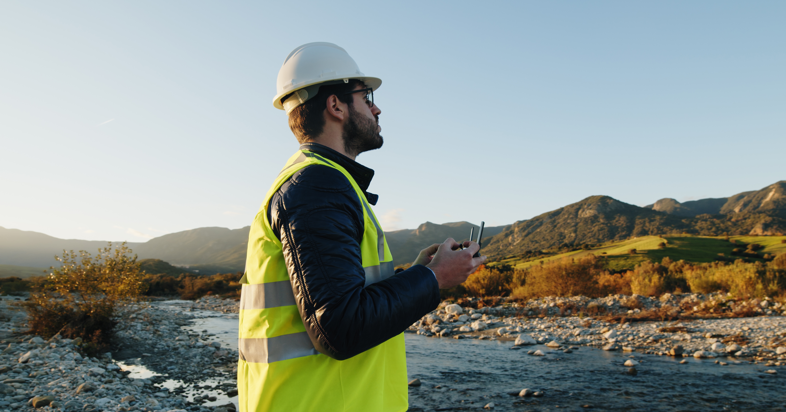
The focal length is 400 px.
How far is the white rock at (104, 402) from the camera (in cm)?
585.2
